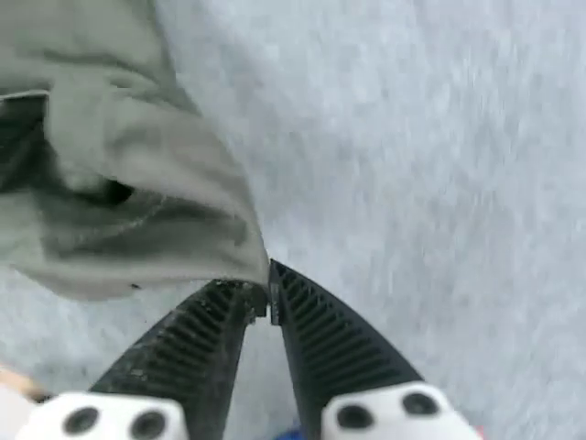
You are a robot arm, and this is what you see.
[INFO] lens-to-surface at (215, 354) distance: 95 millimeters.
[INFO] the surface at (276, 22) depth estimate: 260 millimeters.
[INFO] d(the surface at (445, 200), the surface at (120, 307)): 241 millimeters.
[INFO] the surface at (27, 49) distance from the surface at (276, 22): 140 millimeters.
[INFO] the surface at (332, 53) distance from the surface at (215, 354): 227 millimeters.
